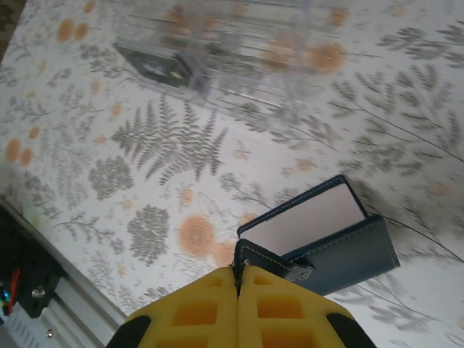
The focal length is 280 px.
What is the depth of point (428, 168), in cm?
20.5
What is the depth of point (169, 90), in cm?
32.0
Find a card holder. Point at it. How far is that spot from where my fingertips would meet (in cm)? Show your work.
Where the fingertips would meet: at (237, 281), depth ≈ 9.3 cm
Card holder: at (349, 255), depth ≈ 16.0 cm
Forward = object depth − fingertip depth = 16.0 − 9.3 = 6.7 cm
Right of the fingertips ≈ 6.4 cm
Down from the fingertips ≈ 1.1 cm
Straight-line distance = √(forward² + right² + down²) = √(6.7² + 6.4² + 1.1²) = 9.3 cm
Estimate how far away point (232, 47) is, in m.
0.294
